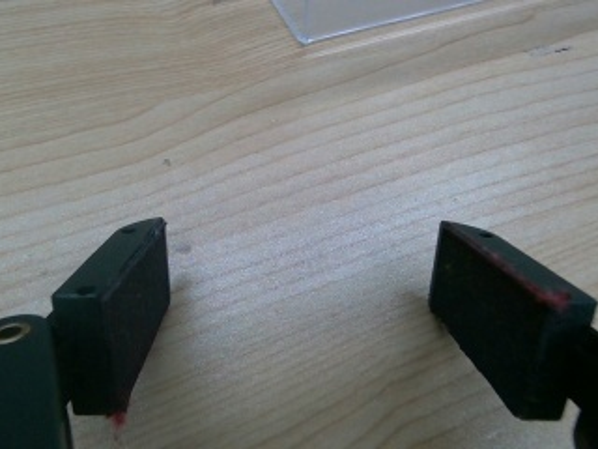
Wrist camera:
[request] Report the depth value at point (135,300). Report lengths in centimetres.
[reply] 7.9 centimetres.
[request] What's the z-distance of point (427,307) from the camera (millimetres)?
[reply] 151 millimetres.
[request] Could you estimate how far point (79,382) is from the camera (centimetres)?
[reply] 6.7 centimetres.
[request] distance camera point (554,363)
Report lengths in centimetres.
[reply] 8.2 centimetres.
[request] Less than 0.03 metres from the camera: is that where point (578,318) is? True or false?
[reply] False.
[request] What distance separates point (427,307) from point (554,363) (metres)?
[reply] 0.070 metres.
